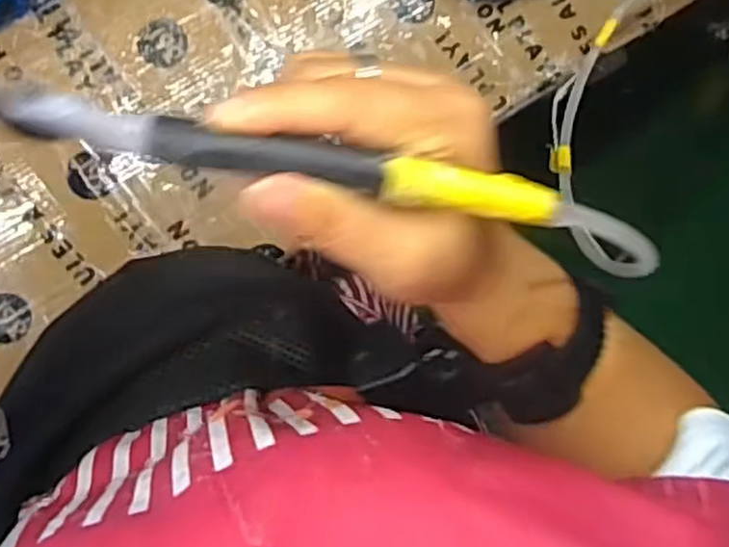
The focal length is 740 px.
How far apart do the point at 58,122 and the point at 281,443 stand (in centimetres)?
14.3

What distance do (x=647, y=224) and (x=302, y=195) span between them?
1.16 m

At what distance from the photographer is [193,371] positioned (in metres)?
0.39

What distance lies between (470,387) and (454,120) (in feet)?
0.47

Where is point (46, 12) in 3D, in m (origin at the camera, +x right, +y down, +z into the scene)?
(-0.218, -0.178, 0.477)

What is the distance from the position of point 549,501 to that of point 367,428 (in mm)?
67

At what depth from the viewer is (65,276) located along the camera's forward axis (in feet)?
1.63

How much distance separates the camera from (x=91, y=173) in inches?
19.29

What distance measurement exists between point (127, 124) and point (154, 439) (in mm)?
192

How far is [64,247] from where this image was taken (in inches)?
19.46

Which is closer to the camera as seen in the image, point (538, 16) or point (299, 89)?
point (299, 89)

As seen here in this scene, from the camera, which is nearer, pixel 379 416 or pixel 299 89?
pixel 299 89

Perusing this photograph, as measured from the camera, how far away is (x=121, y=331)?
0.40 metres

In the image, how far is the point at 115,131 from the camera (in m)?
0.20

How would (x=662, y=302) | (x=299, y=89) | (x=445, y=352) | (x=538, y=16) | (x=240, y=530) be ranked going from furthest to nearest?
(x=662, y=302) → (x=538, y=16) → (x=445, y=352) → (x=240, y=530) → (x=299, y=89)

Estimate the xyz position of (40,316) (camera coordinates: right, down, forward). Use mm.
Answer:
(-217, 27, 493)

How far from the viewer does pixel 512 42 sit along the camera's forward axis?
0.55 meters

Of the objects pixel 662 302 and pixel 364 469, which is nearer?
pixel 364 469

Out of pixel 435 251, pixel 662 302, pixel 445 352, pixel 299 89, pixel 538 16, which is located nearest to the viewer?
pixel 299 89

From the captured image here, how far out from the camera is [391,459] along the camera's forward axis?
0.26 metres

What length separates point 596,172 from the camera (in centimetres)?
130.6

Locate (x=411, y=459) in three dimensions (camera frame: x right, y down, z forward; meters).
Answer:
(0.015, 0.061, 0.264)

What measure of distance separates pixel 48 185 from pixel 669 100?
99.9 cm
